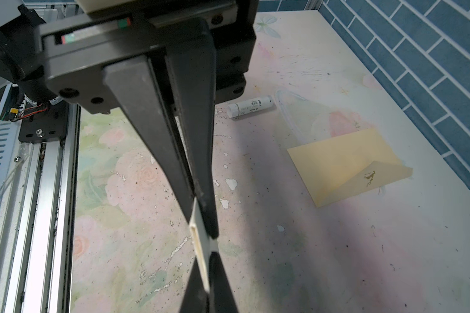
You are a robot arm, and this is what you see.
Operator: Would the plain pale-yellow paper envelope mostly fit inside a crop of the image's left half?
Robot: no
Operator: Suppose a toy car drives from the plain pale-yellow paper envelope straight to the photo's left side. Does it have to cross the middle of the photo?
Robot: yes
